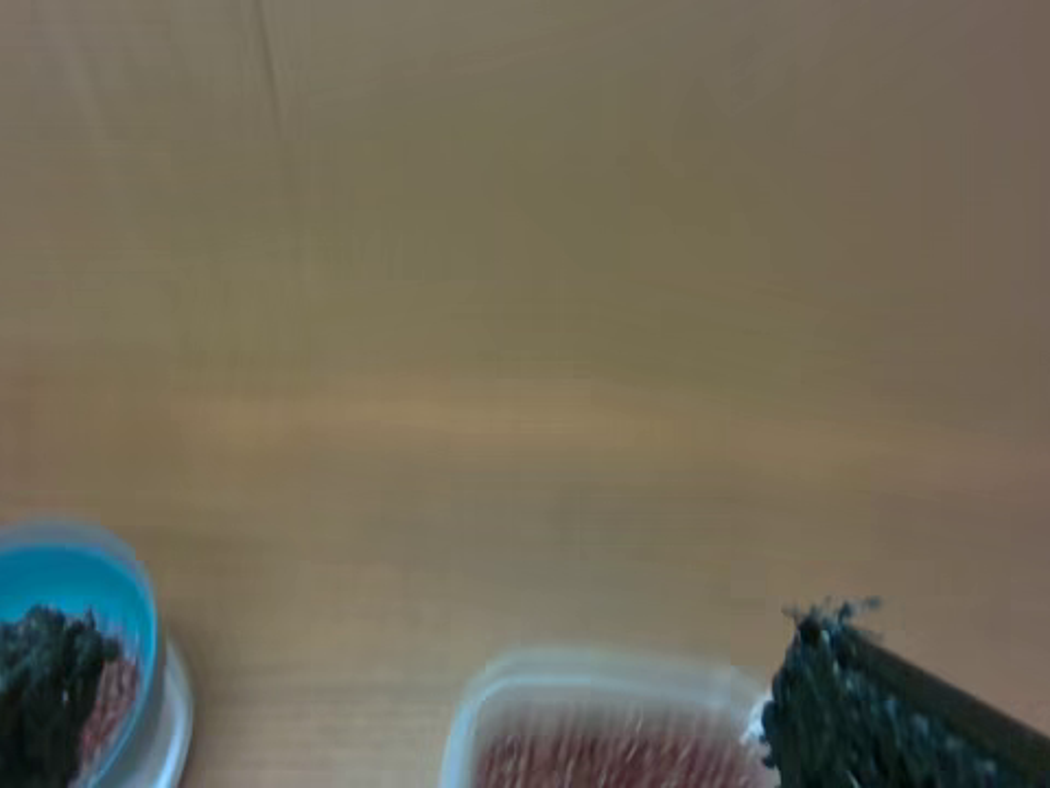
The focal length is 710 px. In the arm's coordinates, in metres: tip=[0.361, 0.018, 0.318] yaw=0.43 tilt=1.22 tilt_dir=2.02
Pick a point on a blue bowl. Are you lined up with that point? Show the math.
Blue bowl: at (64, 568)
Where the gripper would land if it went straight down: below the picture
Gap right in the picture ≈ -0.225 m
Gap up in the picture ≈ 0.168 m
Picture right, in the arm's axes = (cos(yaw), sin(yaw)) = (cos(0.43), sin(0.43)) = (0.909, 0.417)
Picture up, in the arm's axes = (-sin(yaw), cos(yaw)) = (-0.417, 0.909)
Move = gap right × picture right + gap up × picture up = -0.225 × (0.909, 0.417) + 0.168 × (-0.417, 0.909) = (-0.275, 0.059) m
Target = tip + move = (0.361, 0.018) + (-0.275, 0.059) = (0.086, 0.077) m
Length of the move = √((-0.275)² + 0.059²) = 0.281 m
Lined up (within 0.02 m)? 0.281 ≥ 0.02, so no
